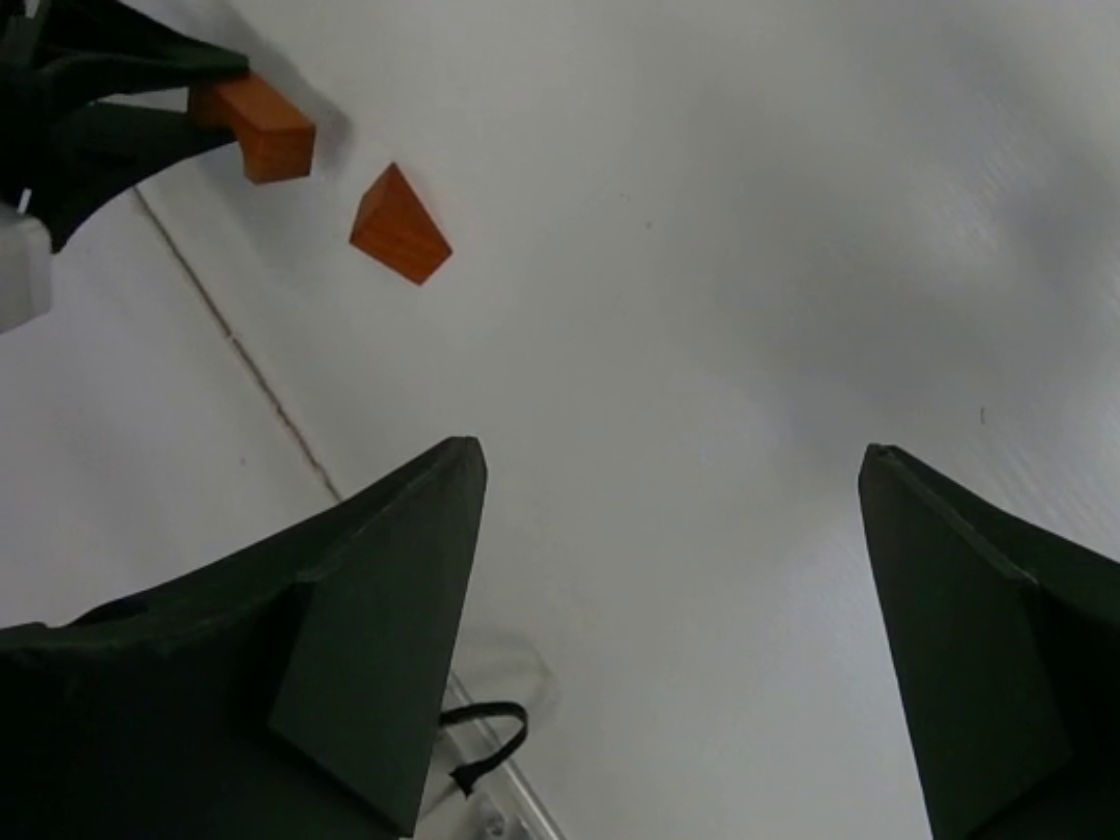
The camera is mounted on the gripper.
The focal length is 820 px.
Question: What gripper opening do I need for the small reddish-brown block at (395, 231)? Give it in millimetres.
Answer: 34 mm.

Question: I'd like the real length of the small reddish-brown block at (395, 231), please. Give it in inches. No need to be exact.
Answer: 2 in.

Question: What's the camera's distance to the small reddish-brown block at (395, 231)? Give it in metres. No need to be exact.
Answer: 0.40 m.

